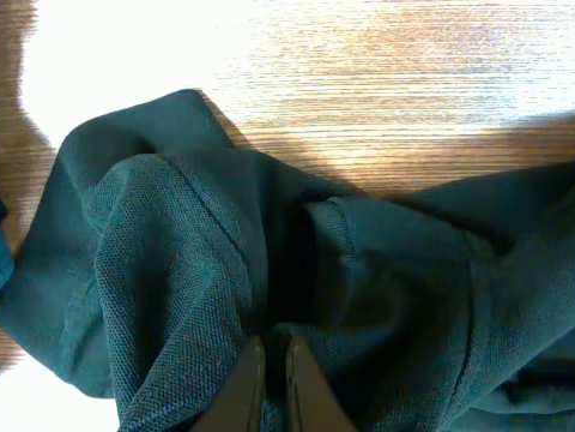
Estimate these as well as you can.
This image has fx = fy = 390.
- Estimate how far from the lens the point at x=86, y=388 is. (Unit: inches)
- 8.5 inches
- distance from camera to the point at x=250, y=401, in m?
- 0.063 metres
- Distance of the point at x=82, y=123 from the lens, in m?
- 0.200 metres
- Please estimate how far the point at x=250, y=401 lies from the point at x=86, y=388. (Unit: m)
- 0.198 metres
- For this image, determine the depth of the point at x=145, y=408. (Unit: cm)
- 9.5 centimetres
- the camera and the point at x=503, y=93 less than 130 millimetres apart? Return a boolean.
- false
